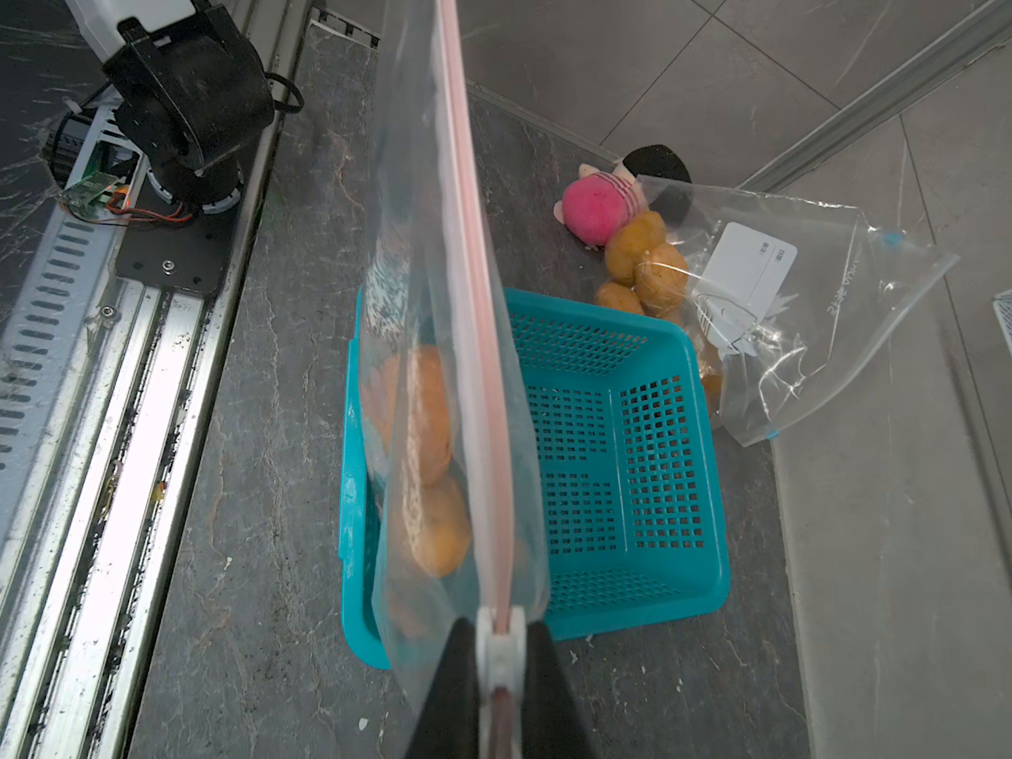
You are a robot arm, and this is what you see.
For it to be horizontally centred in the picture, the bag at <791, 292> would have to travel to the left.
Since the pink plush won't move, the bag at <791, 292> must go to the left in the image to meet it.
